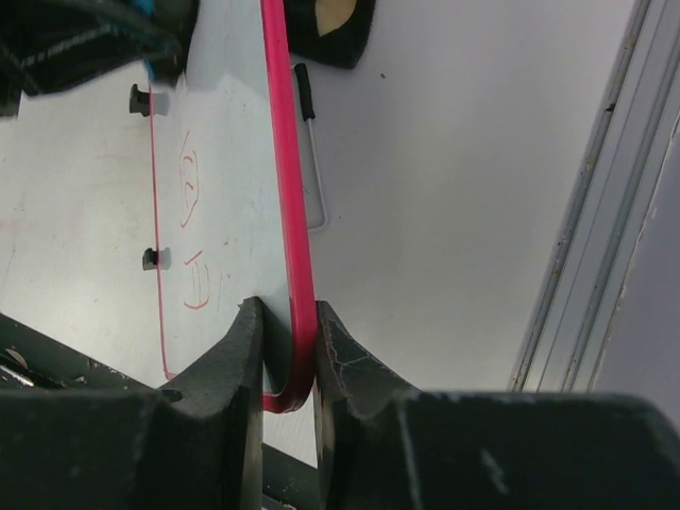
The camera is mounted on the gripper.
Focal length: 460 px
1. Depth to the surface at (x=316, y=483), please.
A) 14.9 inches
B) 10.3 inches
A
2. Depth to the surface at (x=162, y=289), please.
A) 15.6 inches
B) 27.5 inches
A
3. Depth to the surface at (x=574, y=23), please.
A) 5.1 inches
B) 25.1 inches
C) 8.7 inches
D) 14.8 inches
D
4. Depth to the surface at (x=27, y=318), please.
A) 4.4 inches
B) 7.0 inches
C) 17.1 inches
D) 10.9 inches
C
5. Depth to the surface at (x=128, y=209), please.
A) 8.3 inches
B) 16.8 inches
B
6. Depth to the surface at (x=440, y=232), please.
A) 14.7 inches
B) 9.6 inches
A
